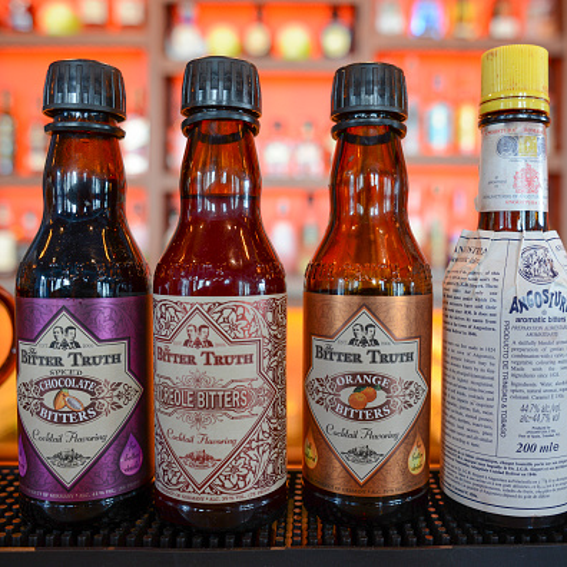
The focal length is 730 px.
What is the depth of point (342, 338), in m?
0.291
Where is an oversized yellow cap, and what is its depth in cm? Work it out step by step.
Position in the image: (514, 79)
Edges: (481, 89), (549, 69)
Apparent size = √((549 - 481)² + (89 - 69)²) = 71 px
Real size ≈ 2.8 cm
Depth = focal length · real size / apparent size = 730 · 2.8 / 71 = 28.8 cm
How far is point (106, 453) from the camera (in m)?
0.292
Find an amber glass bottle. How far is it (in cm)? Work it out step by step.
Position in the image: (531, 338)
Edges: (510, 527), (514, 46)
Apparent size = √((514 - 510)² + (527 - 46)²) = 481 px
Real size ≈ 18.8 cm
Depth = focal length · real size / apparent size = 730 · 18.8 / 481 = 28.5 cm
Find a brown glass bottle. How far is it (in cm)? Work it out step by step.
Position in the image: (501, 214)
Edges: (488, 523), (514, 46)
Apparent size = √((514 - 488)² + (523 - 46)²) = 478 px
Real size ≈ 19.3 cm
Depth = focal length · real size / apparent size = 730 · 19.3 / 478 = 29.5 cm
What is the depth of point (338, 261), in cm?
31.3
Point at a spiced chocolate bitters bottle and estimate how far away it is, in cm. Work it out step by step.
Position in the image: (85, 318)
Edges: (85, 60), (85, 524)
Apparent size = 524 - 60 = 464 px
Real size ≈ 18.5 cm
Depth = focal length · real size / apparent size = 730 · 18.5 / 464 = 29.1 cm
